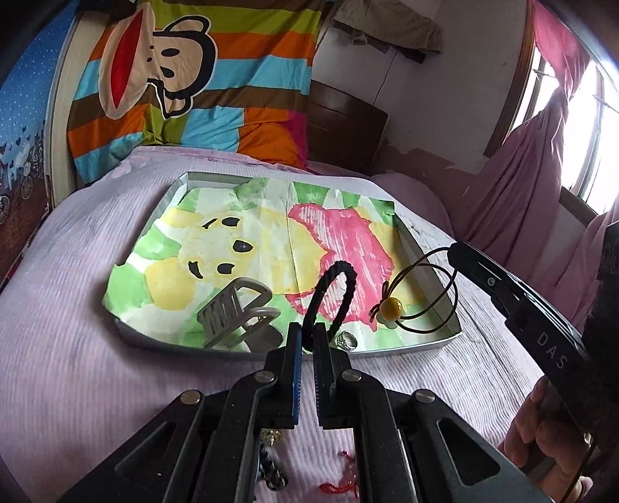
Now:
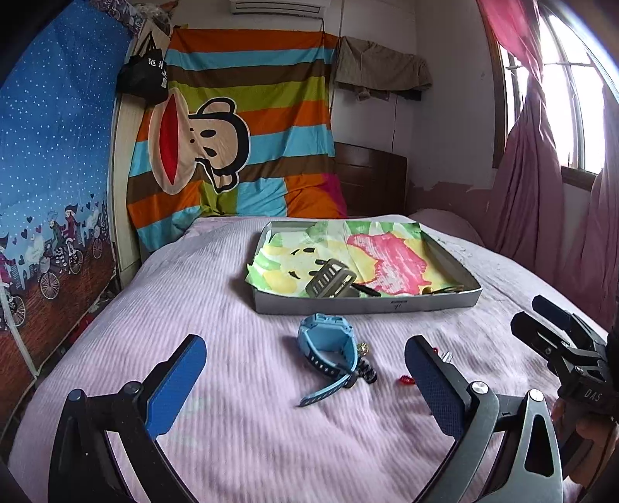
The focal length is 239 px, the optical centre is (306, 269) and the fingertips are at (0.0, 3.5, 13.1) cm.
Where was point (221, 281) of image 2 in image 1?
[81, 291]
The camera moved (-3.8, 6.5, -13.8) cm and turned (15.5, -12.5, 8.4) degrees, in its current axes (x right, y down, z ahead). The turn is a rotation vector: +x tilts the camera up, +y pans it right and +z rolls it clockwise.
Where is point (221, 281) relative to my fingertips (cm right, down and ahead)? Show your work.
Match in image 1: (81, 291)
Lens distortion: too large to triangulate
Depth by eye: about 28.9 cm
Right of the camera: about -10.8 cm
Down from the camera: about 1.5 cm
Offset = (right, down, depth) - fingertips = (-10.8, 1.5, 28.9) - (0.0, 3.5, 13.1) = (-10.8, -2.0, 15.8) cm
Between the fingers? no
